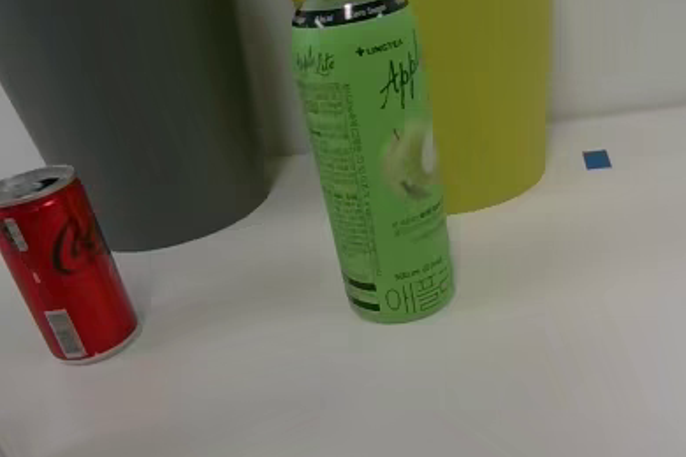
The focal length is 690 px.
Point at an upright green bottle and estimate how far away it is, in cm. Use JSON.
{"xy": [372, 130], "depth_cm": 32.6}
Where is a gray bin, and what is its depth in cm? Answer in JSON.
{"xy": [141, 69], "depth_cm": 46.0}
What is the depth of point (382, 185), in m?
0.342
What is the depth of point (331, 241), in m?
0.491
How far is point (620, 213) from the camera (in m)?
0.460
